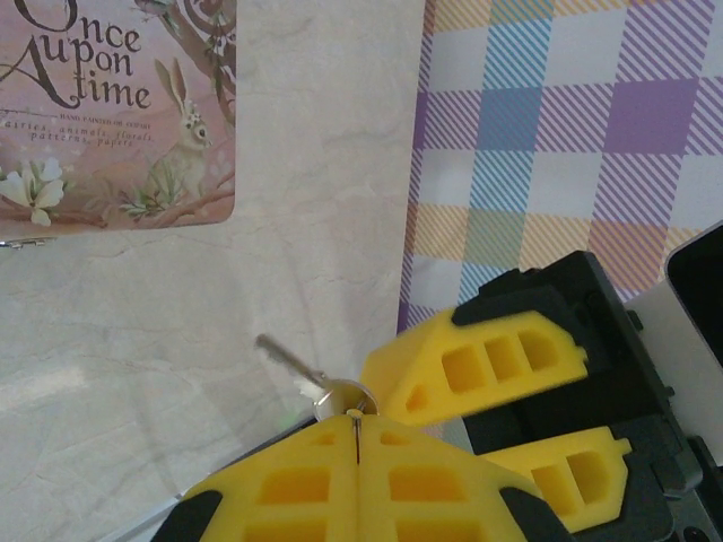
Q: In terms of distance from the camera, by what margin does the spot at [565, 132] exceed the spot at [163, 38]?
a: 115.2 cm
b: 64.3 cm
c: 35.9 cm
A: c
Q: Please report the distance between the lens and the spot at [443, 107].
a: 222.8 cm
b: 69.8 cm
c: 39.0 cm
d: 124.7 cm
A: b
Q: What distance separates the spot at [418, 457] from the camera?
a: 62.5 cm
b: 14.7 cm
c: 7.1 cm
d: 30.3 cm
A: c
Q: How far is the spot at [443, 107] from the spot at [20, 199]?
a: 61.7 cm
b: 17.8 cm
c: 114.8 cm
d: 33.1 cm
A: a
Q: Does the camera see the spot at [558, 125] at a greater distance than the spot at [95, 236]?
a: No
b: Yes
A: b
Q: Report the depth value at the spot at [20, 199].
a: 20.6 cm
b: 44.0 cm
A: a
Q: How far off is the spot at [565, 132] from the spot at [95, 236]?
a: 58.1 cm
b: 87.0 cm
A: a
